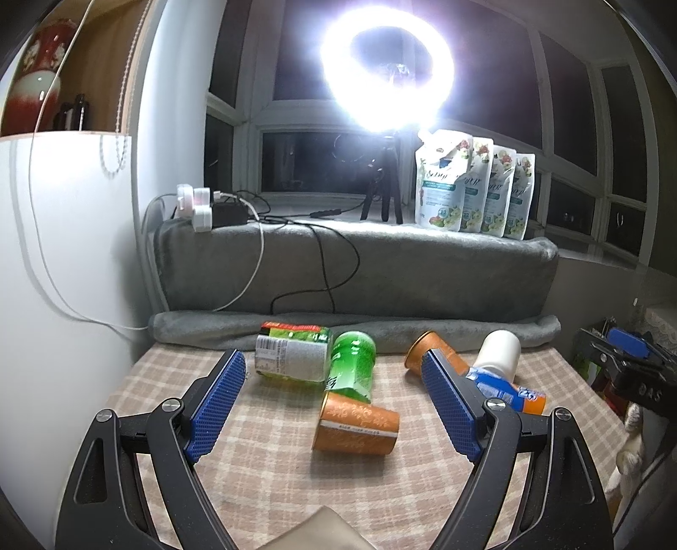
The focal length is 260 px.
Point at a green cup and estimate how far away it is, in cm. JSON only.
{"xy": [353, 352], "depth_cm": 33.4}
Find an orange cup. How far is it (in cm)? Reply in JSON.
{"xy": [349, 424], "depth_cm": 22.6}
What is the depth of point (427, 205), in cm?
50.8
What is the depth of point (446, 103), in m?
0.94
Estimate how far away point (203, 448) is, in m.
0.07
